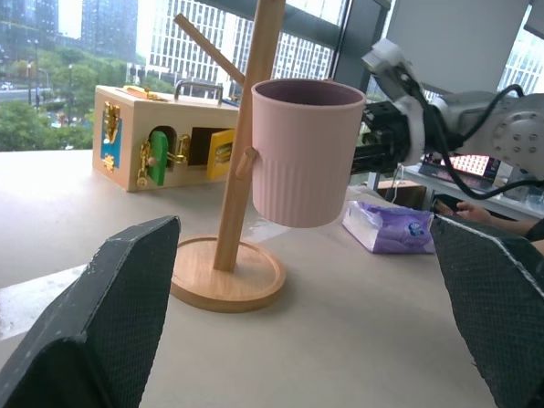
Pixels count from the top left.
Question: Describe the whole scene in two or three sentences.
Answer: A pink ribbed cup hangs on a wooden stand with a round base, on a pale tabletop between two dark gripper fingers. Behind it are a wooden box fitted with small coloured doors and metal latches, a purple-and-white soft package, and another robot arm. Large windows in the background look out on greenery and tall buildings.

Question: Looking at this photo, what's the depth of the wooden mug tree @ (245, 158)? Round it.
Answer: 28 cm

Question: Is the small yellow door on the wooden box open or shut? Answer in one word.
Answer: Open

